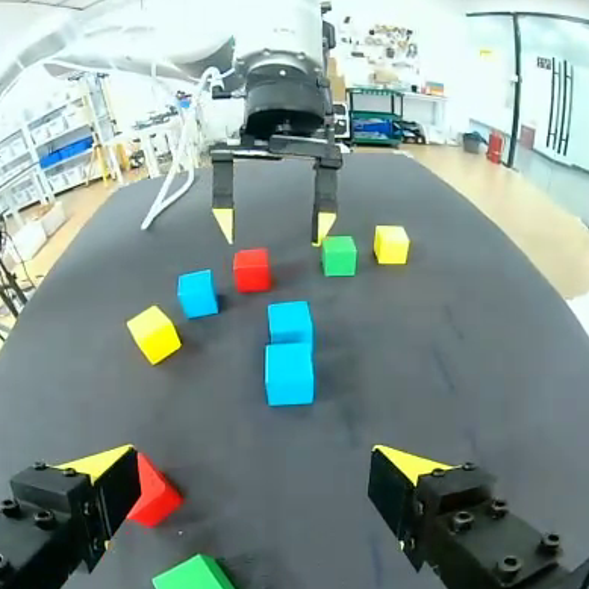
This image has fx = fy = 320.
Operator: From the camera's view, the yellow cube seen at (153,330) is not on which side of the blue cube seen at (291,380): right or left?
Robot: right
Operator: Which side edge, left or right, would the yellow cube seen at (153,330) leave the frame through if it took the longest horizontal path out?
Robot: right
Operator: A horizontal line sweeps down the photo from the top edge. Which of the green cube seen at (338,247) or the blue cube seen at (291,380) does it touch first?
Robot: the green cube
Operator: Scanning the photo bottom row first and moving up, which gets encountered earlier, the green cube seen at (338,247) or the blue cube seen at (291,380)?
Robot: the blue cube
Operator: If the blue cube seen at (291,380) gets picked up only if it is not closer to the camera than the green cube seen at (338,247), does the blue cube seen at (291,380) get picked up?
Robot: no
